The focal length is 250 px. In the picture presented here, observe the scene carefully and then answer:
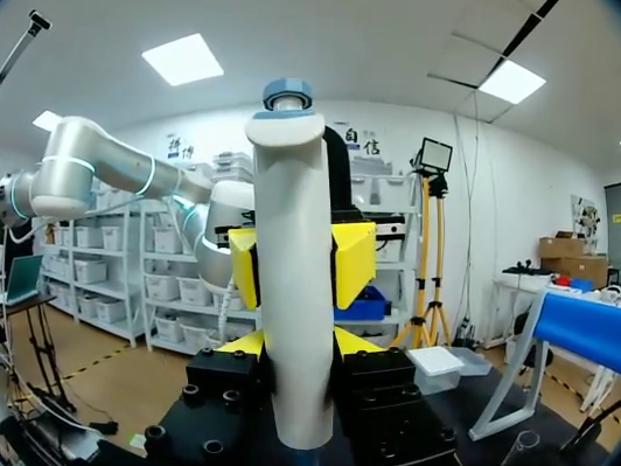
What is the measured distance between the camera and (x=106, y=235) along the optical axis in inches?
73.12

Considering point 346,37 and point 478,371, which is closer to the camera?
point 478,371

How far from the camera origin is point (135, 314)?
1.96 metres

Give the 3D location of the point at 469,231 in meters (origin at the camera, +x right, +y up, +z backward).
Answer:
(1.705, 0.024, -2.241)

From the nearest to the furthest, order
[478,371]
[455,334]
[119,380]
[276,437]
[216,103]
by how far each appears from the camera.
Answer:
[276,437]
[478,371]
[119,380]
[455,334]
[216,103]

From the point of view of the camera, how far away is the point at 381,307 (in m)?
1.67

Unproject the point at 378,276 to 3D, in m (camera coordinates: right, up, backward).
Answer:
(0.647, -0.404, -2.246)

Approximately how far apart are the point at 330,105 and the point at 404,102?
820 millimetres

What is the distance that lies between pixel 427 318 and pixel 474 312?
70.5 cm

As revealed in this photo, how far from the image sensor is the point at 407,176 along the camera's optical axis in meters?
1.75

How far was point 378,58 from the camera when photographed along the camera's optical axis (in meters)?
1.66

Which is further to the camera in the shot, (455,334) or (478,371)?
(455,334)

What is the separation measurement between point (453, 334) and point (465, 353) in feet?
6.86

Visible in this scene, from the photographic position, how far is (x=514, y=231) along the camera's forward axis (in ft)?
7.29

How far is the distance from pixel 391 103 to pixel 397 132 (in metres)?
0.37

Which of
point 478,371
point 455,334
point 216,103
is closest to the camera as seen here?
point 478,371

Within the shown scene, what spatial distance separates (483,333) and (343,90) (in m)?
3.08

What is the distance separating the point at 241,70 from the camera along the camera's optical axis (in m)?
1.85

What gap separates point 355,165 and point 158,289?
2.16 m

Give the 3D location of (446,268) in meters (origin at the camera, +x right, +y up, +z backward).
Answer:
(1.392, -0.347, -2.229)

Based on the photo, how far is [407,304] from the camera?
2042 mm

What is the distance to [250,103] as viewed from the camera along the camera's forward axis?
7.965ft

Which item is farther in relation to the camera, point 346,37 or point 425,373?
point 346,37
